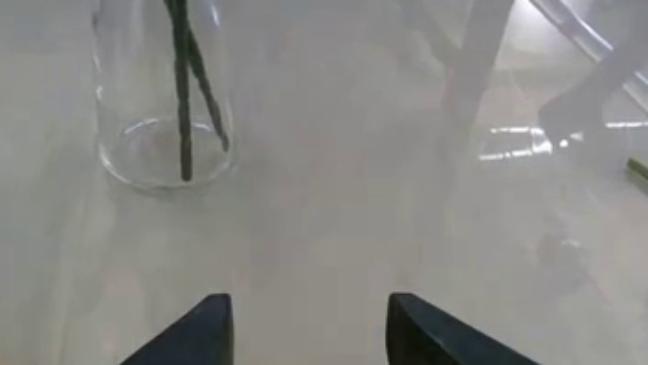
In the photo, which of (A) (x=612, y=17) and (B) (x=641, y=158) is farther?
(A) (x=612, y=17)

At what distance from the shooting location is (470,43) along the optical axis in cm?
37.6

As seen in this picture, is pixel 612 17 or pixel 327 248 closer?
pixel 327 248

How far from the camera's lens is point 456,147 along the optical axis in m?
0.294

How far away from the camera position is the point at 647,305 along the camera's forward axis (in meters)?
0.230

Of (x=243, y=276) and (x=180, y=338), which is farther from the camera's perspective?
(x=243, y=276)

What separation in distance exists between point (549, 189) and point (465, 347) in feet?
0.686

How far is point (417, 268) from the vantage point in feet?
0.762

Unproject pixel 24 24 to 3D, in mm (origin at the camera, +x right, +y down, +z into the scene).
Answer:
(-184, -97, 352)

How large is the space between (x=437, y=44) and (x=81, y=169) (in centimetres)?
22.2

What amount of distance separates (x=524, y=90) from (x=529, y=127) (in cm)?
3.4

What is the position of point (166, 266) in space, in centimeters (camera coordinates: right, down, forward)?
(-6.0, 3.2, 21.9)

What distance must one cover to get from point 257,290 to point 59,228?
0.280ft

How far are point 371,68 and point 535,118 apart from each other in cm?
9.0

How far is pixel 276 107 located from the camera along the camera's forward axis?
0.308 m

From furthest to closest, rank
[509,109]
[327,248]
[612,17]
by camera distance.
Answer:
[612,17]
[509,109]
[327,248]

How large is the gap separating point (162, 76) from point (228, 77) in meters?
0.100

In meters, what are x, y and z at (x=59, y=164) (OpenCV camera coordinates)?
(-0.119, -0.008, 0.257)

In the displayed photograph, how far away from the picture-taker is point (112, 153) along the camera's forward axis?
263 mm

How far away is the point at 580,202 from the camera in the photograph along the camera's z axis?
27.1 centimetres

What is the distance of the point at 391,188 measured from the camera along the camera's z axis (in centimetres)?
26.7

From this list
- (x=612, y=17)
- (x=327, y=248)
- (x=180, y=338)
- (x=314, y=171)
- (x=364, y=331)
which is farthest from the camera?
(x=612, y=17)

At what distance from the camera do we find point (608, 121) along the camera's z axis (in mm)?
322
